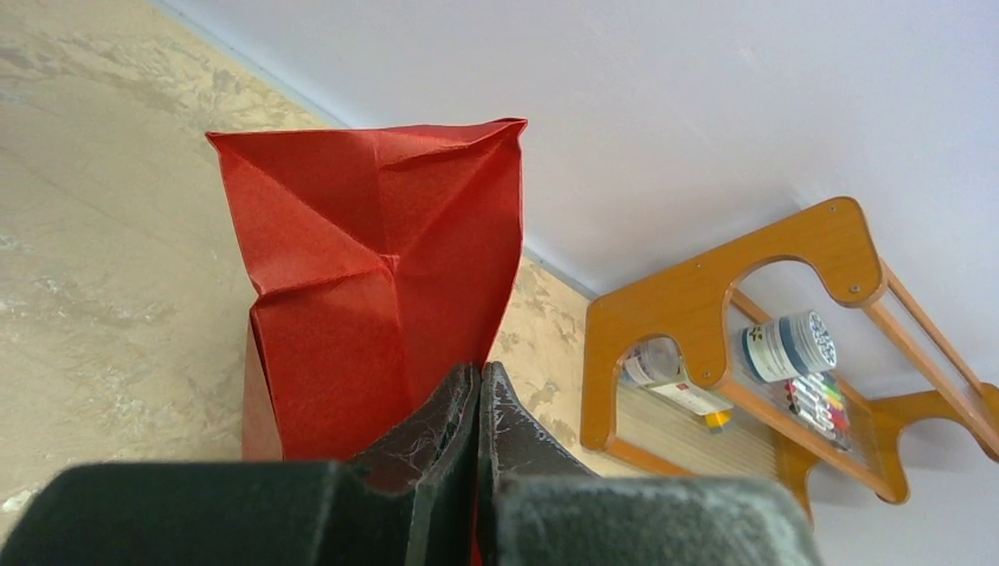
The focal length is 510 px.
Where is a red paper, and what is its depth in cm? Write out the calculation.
Location: (376, 211)
Edge pixels: (259, 297), (512, 285)
Span in the image = √((512 - 259)² + (297 - 285)²) = 253 px
Real span ≈ 7.3 cm
Depth = focal length · real span / span in the image = 510 · 7.3 / 253 = 14.7 cm
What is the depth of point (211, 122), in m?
0.400
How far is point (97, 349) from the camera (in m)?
0.302
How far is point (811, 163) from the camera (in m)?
0.458
